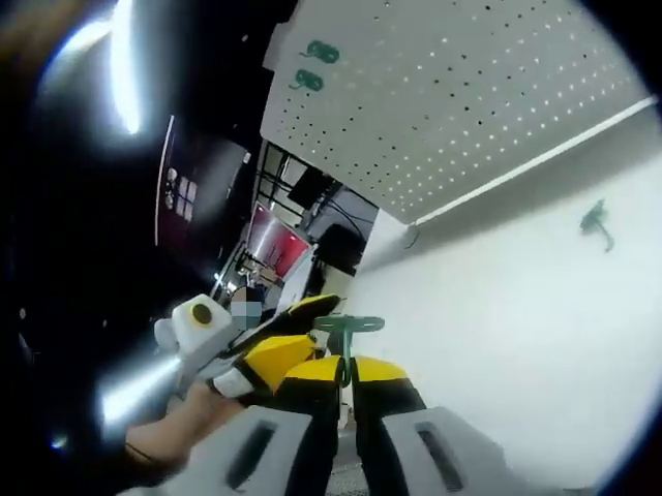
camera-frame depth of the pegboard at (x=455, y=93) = 18.5cm.
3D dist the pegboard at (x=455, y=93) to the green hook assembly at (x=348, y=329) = 28.0cm.
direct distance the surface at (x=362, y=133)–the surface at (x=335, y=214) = 227.6cm.
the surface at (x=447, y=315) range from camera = 25.9cm.
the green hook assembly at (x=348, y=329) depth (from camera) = 13.2cm.
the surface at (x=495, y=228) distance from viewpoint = 24.4cm.
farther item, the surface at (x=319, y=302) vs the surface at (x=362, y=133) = The surface at (x=362, y=133).
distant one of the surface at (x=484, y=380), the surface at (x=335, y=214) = The surface at (x=335, y=214).
